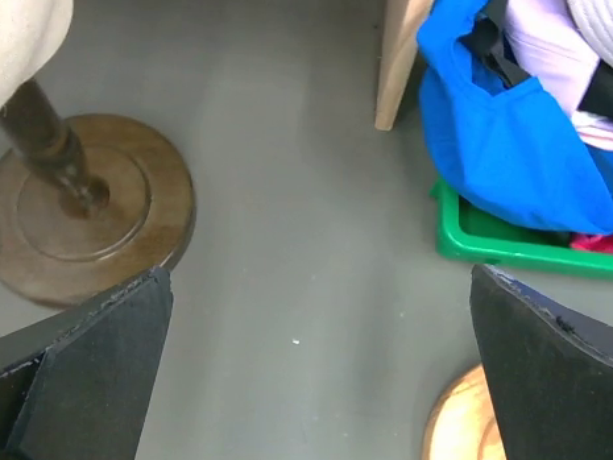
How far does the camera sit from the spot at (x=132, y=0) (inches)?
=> ~18.9 in.
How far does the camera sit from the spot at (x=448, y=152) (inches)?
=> ~12.0 in.
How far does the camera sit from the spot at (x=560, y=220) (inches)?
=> ~12.1 in.
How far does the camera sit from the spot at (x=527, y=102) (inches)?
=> ~12.0 in.
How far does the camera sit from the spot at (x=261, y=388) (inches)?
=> ~14.2 in.
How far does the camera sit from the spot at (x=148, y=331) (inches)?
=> ~5.2 in.
